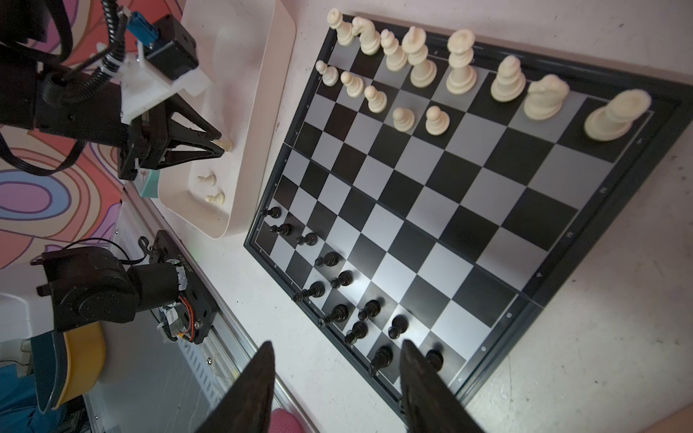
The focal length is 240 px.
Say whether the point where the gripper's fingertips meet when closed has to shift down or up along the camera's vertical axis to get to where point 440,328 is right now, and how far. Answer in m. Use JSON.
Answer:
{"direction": "down", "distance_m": 0.026}

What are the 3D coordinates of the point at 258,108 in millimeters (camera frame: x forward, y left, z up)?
(267, 85, 111)

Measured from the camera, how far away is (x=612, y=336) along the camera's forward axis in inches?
5.67

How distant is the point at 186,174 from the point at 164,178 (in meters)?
0.03

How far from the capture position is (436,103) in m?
0.18

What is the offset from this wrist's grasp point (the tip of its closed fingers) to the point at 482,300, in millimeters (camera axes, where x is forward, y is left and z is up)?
(67, -99, -2)

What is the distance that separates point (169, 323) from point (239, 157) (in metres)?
0.27

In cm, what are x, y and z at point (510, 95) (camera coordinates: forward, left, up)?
(15.2, -11.0, 7.1)

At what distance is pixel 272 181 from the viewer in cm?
26.7

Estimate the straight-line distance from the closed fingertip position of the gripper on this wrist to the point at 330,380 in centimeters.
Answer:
18.6

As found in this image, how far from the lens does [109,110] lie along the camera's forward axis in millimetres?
225

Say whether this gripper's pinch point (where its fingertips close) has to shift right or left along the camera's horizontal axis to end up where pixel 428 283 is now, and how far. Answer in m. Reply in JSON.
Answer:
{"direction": "right", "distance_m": 0.070}

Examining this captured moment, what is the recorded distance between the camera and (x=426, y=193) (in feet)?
0.60

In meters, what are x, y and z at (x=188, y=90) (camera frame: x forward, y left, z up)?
(0.219, 0.132, 0.107)

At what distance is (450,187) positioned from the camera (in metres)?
0.17

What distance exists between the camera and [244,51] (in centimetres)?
33.2

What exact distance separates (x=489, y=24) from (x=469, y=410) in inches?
10.72

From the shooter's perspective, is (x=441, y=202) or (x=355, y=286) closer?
(x=441, y=202)

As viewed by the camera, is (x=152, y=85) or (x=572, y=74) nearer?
(x=572, y=74)

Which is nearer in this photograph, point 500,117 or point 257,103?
point 500,117

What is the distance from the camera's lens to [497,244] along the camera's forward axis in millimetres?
158

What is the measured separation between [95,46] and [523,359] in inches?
27.90

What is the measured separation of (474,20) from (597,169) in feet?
0.44

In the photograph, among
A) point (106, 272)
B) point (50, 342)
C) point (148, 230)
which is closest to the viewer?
point (106, 272)

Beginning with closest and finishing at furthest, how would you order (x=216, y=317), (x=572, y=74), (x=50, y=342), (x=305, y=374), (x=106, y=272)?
(x=572, y=74) < (x=305, y=374) < (x=106, y=272) < (x=216, y=317) < (x=50, y=342)

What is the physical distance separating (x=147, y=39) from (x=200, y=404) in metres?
0.43

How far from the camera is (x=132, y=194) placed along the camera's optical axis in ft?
1.72
